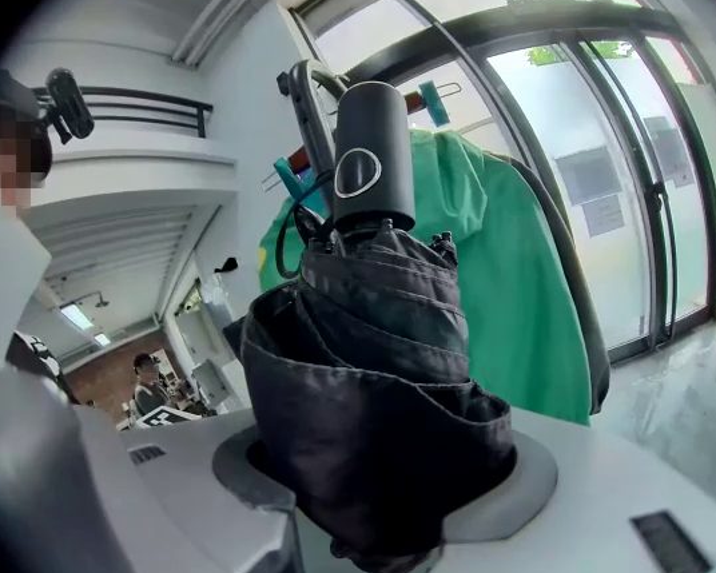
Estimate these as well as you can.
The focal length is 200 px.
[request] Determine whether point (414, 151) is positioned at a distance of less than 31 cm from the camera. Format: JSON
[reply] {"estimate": true}
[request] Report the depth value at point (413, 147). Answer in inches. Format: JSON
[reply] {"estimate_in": 9}
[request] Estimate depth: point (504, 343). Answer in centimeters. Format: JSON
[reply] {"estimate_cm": 23}
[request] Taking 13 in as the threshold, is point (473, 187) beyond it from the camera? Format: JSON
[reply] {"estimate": false}
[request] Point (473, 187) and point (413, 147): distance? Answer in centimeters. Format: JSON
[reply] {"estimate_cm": 9}
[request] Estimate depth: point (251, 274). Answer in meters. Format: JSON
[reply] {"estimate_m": 1.65}
